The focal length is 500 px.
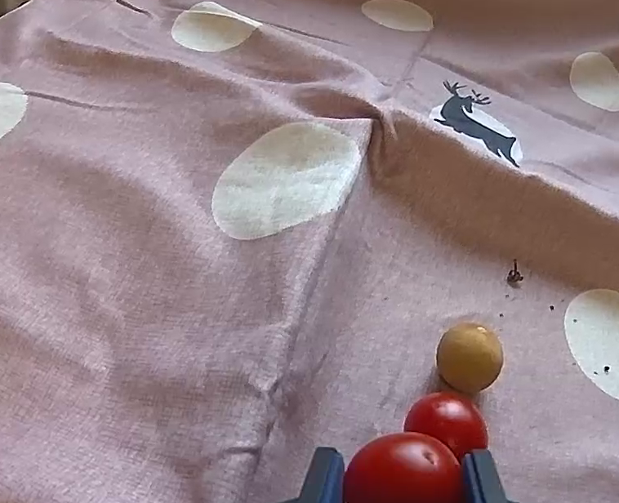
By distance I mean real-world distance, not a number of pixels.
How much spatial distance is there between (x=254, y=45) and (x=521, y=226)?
0.210 m

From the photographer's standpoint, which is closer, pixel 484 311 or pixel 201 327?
pixel 201 327

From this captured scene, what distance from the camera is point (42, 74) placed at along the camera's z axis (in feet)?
0.898

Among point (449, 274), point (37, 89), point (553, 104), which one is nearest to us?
point (449, 274)

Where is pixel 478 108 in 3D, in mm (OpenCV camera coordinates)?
(119, -110, 348)

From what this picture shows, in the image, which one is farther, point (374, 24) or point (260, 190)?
point (374, 24)

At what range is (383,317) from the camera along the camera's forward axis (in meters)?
0.205

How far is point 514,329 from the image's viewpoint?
21.5 centimetres

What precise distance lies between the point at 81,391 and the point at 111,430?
0.91 inches

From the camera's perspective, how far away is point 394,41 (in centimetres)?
39.4

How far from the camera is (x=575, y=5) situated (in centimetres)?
42.9

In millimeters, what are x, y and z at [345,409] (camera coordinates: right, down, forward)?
(12, 56, 173)

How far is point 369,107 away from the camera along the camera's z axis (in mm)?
248

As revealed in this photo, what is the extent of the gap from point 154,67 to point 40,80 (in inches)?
2.98

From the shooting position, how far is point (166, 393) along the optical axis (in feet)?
0.495

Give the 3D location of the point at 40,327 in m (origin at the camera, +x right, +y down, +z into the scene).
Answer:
(-0.104, 0.024, 0.171)

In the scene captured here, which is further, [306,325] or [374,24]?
[374,24]

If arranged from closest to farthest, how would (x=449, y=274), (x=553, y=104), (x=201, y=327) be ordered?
(x=201, y=327) → (x=449, y=274) → (x=553, y=104)

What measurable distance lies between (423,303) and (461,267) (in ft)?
0.113

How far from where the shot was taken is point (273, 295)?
16.8cm

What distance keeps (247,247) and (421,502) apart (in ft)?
0.398

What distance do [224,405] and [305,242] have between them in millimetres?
68

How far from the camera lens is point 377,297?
21.2 cm
